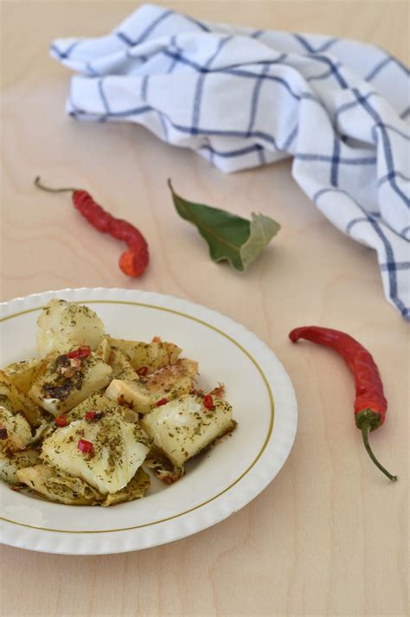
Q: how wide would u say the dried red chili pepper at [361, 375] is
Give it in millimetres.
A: 15 millimeters.
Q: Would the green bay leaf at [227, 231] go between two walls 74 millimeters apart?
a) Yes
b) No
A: a) Yes
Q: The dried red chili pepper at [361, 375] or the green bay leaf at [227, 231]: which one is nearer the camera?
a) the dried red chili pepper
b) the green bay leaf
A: a) the dried red chili pepper
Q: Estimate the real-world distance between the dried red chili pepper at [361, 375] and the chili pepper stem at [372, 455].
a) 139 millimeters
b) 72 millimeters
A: b) 72 millimeters
